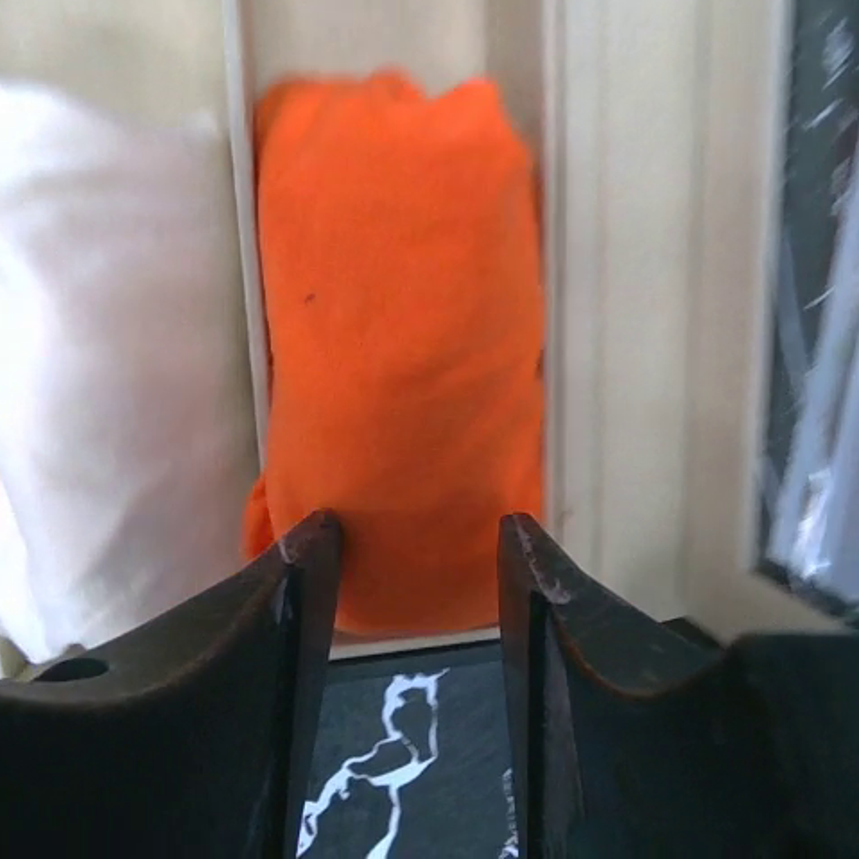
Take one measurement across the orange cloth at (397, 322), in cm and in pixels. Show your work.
Physical size ≈ 11.0 cm
Opposite edges: (391, 632), (402, 75)
Size in pixels = sqrt((402 - 391)^2 + (632 - 75)^2) = 557 px
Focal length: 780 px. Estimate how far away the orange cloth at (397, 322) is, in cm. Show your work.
Depth = focal length * physical size / size in pixels = 780 * 11.0 / 557 = 15.4 cm
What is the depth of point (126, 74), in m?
0.19
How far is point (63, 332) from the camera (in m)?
0.15
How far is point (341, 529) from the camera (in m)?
0.15
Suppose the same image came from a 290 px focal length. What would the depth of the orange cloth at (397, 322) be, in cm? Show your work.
Depth = focal length * physical size / size in pixels = 290 * 11.0 / 557 = 5.7 cm
